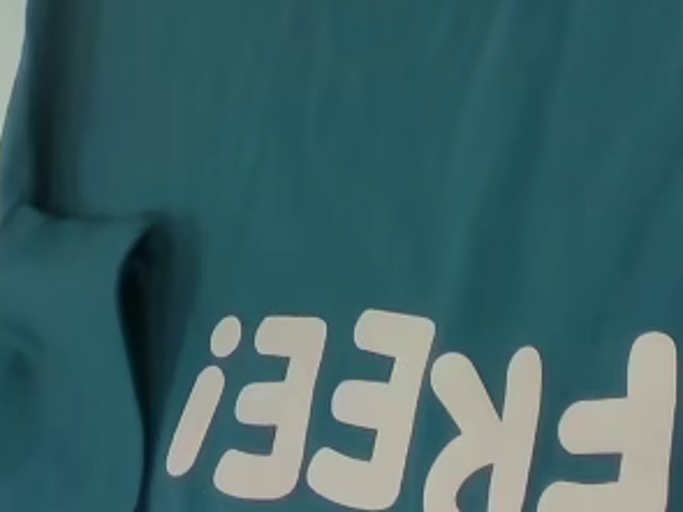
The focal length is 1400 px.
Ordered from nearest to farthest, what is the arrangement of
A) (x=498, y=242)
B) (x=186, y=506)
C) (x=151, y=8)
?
(x=498, y=242) < (x=186, y=506) < (x=151, y=8)

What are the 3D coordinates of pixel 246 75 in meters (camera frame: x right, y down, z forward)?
(-0.032, -0.062, 0.474)

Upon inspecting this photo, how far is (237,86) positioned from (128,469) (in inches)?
5.23

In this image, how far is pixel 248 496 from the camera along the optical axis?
0.406 metres

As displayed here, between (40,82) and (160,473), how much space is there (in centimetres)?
19.5

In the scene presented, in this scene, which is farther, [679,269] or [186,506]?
[186,506]

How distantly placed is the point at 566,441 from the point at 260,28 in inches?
7.99

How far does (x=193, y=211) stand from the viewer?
0.470 meters

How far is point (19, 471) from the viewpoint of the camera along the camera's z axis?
1.571 feet

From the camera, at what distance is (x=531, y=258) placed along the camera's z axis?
14.25 inches

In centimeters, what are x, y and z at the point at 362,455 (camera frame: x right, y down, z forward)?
(0.6, 5.4, 38.1)

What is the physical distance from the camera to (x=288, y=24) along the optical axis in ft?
1.534

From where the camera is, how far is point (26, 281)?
1.666 feet

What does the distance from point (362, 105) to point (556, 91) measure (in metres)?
0.074

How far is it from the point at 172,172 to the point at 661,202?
20.0 cm

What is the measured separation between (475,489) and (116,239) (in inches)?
7.29

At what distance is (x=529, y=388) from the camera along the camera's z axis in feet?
1.146

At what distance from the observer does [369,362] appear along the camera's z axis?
39.0 cm

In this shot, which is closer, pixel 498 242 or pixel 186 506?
pixel 498 242

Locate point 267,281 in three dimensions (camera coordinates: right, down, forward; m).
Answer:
(-0.023, 0.008, 0.432)

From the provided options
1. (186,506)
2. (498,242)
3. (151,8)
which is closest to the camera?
(498,242)

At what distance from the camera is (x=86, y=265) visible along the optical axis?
0.494 metres
